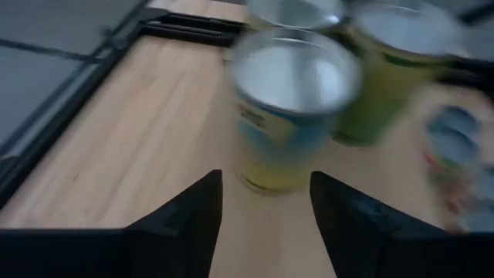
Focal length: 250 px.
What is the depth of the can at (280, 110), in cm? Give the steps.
True size ~ 5.4 cm
Opposite edges: (239, 115), (347, 103)
Size in pixels = sqrt((347 - 239)**2 + (115 - 103)**2) = 109 px
Depth = focal length * true size / size in pixels = 250 * 5.4 / 109 = 12.4 cm
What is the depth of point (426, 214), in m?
0.341
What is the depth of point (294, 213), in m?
0.334
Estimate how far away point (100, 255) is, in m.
0.034
